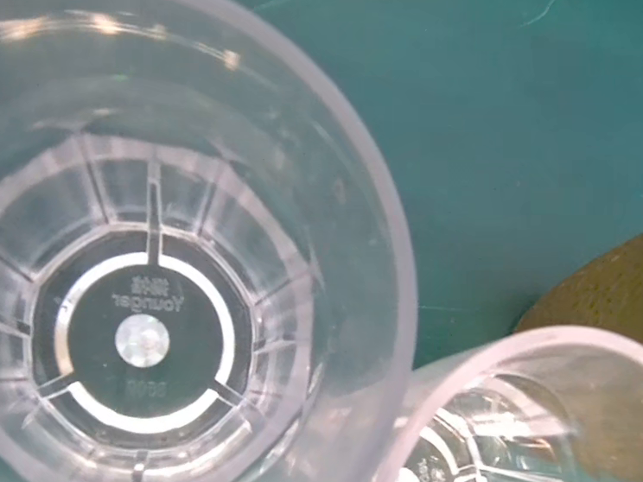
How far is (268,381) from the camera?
0.165m

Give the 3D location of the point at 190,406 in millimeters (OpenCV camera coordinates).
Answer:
(-36, 43, 159)

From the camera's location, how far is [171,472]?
0.153 metres

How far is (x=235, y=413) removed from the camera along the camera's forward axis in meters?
0.161

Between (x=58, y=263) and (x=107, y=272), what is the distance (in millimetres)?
11

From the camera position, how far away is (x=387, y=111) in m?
0.196

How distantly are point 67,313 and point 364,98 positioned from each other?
0.105 m

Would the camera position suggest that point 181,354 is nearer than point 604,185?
Yes

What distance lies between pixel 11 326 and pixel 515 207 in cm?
15.4

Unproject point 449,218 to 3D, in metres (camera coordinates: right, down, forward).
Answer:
(0.043, -0.005, 0.193)

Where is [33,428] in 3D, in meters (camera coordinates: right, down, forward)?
(-0.071, 0.045, 0.147)

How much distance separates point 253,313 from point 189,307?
0.057 ft

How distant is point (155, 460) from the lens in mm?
153

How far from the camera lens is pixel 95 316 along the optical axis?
15.8 cm

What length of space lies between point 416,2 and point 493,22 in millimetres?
29

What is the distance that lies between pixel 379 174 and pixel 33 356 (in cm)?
10.7

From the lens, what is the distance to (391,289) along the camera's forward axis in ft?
0.296

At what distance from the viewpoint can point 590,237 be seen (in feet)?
0.678

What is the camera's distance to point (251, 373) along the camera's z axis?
0.164 metres
